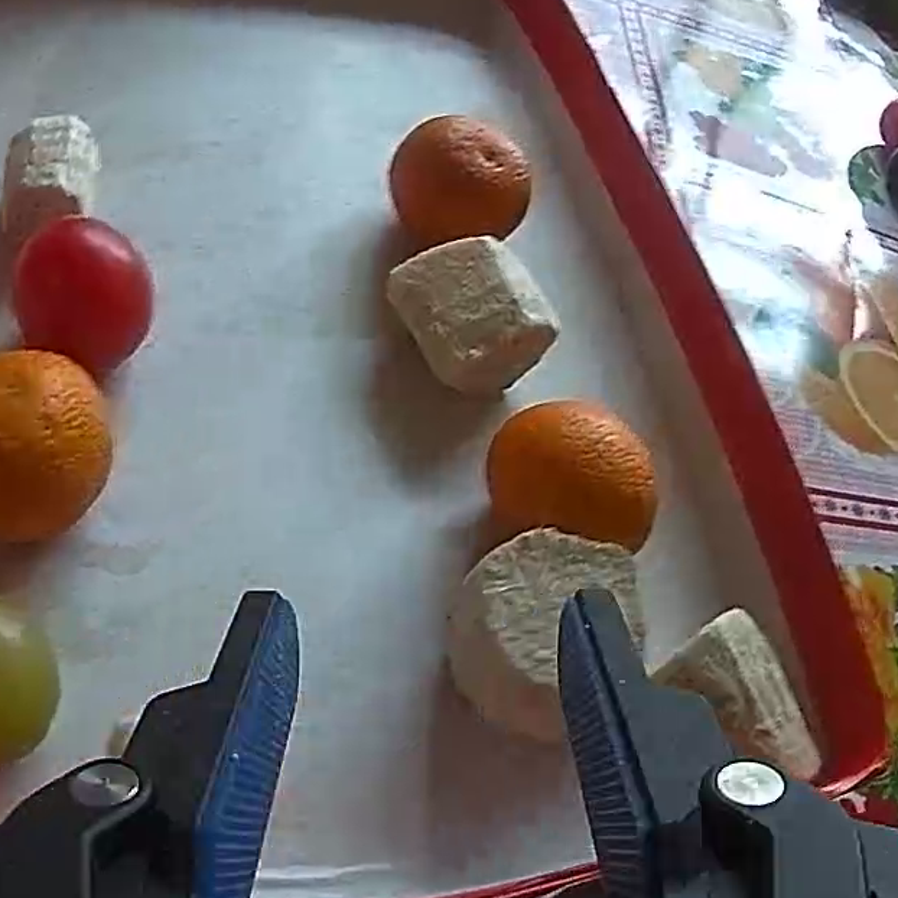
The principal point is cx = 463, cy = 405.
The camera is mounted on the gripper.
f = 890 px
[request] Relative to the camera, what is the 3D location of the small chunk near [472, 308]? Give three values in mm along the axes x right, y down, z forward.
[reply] (10, -17, 189)
